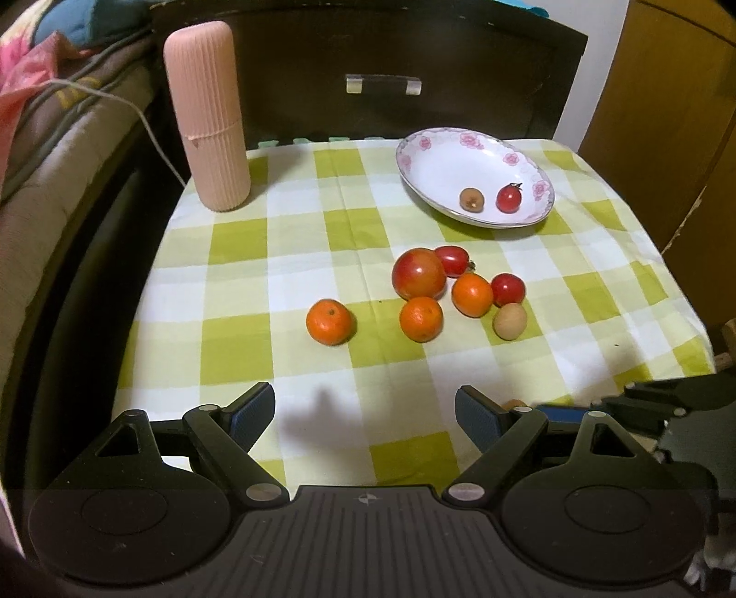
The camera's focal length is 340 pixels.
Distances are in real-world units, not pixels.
measured distance pixel [320, 77] to pixel [522, 141] = 30.3 centimetres
pixel [230, 43] camera range = 19.6 centimetres
measured distance pixel [514, 330] to pixel [322, 350] = 14.9 centimetres
